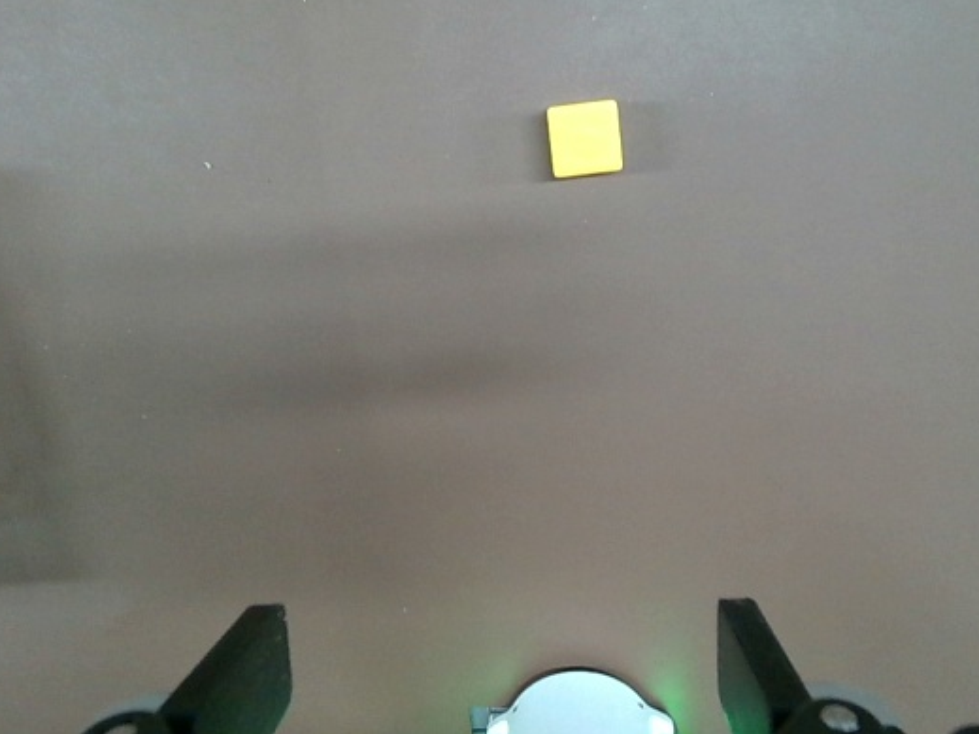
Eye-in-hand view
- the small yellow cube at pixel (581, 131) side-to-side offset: Right by 1.4 inches
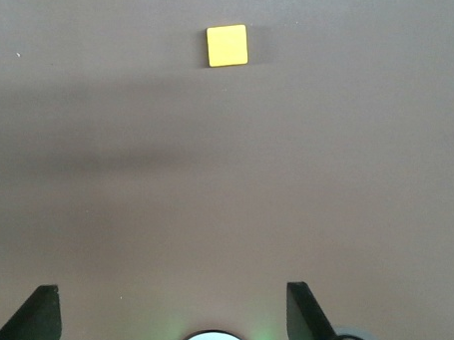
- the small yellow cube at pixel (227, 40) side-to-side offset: Right by 2.0 inches
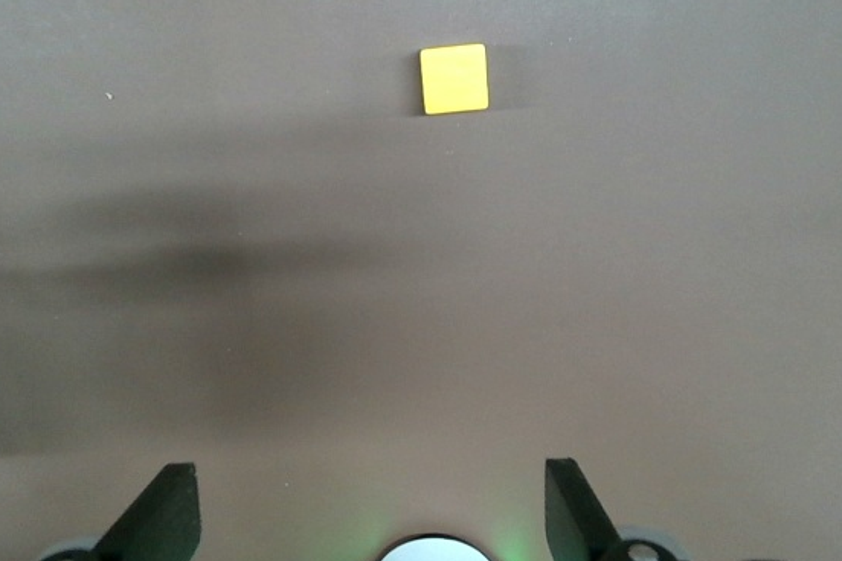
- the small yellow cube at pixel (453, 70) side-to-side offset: Right by 1.9 inches
